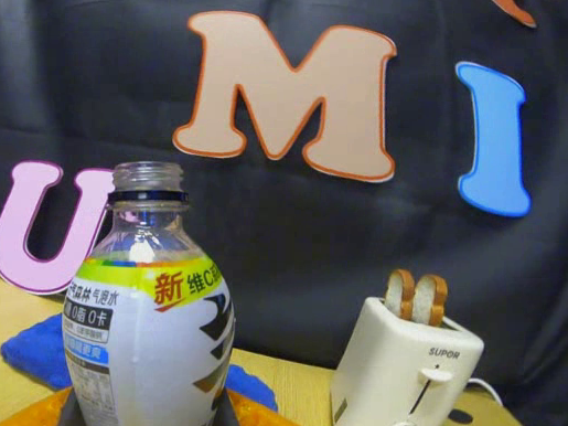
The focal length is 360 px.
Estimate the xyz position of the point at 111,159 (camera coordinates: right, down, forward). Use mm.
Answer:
(-300, -115, 568)

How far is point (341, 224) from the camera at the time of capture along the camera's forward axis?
513mm

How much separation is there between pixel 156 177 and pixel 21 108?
72.6cm

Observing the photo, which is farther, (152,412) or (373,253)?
(373,253)

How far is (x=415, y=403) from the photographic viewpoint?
266mm

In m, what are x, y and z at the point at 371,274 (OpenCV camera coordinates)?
(0.133, 0.096, 0.505)

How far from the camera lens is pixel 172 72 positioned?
0.55 metres

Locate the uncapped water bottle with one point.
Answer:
(149, 333)

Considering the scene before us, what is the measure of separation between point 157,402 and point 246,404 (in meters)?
0.05

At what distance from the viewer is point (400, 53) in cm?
51.7

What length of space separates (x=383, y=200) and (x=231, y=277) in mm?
266

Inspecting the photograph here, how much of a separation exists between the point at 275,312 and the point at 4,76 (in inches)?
31.90

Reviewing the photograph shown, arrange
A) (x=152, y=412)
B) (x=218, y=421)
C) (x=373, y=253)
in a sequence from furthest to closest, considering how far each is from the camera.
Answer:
(x=373, y=253)
(x=218, y=421)
(x=152, y=412)

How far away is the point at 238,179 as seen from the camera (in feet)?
1.75

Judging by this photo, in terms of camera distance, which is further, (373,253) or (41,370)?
(373,253)

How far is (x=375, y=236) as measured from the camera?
50.7 cm

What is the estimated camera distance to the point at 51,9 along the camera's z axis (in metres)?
0.59

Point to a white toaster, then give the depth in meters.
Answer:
(405, 372), 0.275 meters

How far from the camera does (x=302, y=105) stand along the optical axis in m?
0.52
